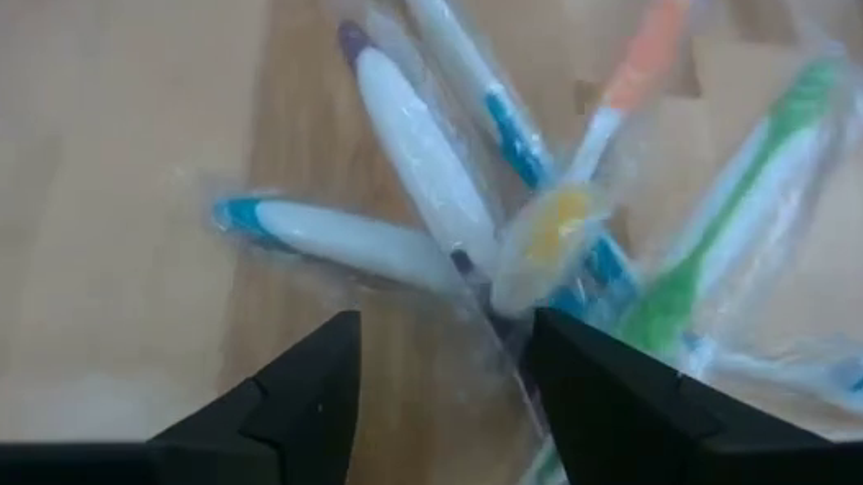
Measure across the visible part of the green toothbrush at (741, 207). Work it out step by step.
Physical size ≈ 1.7 cm
Edge pixels: (712, 186), (762, 223)
Apparent size = √((762 − 712)² + (223 − 186)²) = 62 px
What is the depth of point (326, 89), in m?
0.14
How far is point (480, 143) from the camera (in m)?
0.14
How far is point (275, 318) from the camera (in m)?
0.12
